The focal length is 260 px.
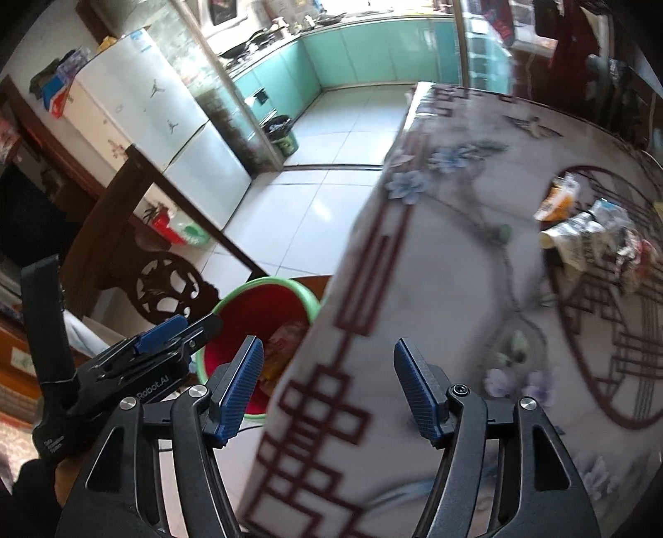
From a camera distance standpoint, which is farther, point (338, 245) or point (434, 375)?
point (338, 245)

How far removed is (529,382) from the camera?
17.1cm

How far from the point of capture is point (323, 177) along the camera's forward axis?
154.6cm

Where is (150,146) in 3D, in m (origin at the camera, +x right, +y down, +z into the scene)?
(-0.936, -0.668, 0.989)

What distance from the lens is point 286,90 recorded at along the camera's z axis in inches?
72.62

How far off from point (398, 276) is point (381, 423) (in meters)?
0.156

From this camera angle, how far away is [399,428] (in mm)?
199

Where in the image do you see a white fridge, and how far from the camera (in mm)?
[137,120], 856 mm

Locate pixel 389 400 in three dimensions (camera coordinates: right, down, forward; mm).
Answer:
(60, 123, 215)

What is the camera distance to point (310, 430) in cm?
22.3

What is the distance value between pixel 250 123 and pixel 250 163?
40.8cm

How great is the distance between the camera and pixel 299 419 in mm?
232

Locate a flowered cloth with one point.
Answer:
(456,265)

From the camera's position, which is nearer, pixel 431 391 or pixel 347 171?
pixel 431 391

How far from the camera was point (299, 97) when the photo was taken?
6.637 feet

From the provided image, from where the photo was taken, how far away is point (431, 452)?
0.579 feet

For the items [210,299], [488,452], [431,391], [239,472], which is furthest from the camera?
[239,472]

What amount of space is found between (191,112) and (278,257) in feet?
3.428

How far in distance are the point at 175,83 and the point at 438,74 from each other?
7.017 ft

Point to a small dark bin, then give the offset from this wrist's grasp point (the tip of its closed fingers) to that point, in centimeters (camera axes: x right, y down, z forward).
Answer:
(284,135), offset (-30.8, -102.9, 151.1)
